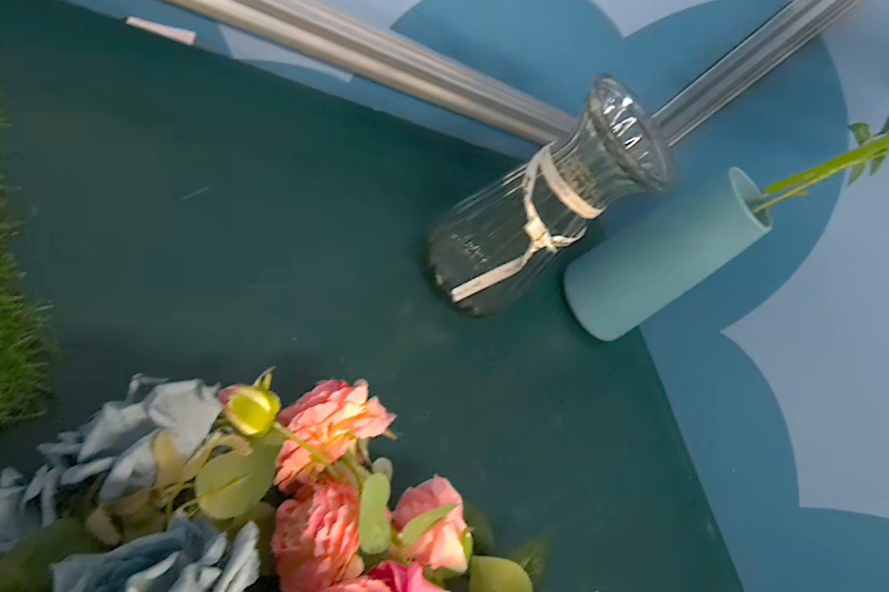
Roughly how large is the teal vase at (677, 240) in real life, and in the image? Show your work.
True span ≈ 22.1 cm
Edge pixels: (572, 314), (757, 184)
Apparent span = √((757 - 572)² + (314 - 184)²) = 226 px
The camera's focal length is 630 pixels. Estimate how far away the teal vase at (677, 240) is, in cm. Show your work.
Depth = focal length · true span / apparent span = 630 · 22.1 / 226 = 61.6 cm
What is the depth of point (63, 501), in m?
0.277
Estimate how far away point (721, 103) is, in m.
0.774
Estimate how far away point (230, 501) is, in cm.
31.8
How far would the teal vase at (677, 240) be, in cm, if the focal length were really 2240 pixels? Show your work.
Depth = focal length · true span / apparent span = 2240 · 22.1 / 226 = 219.0 cm
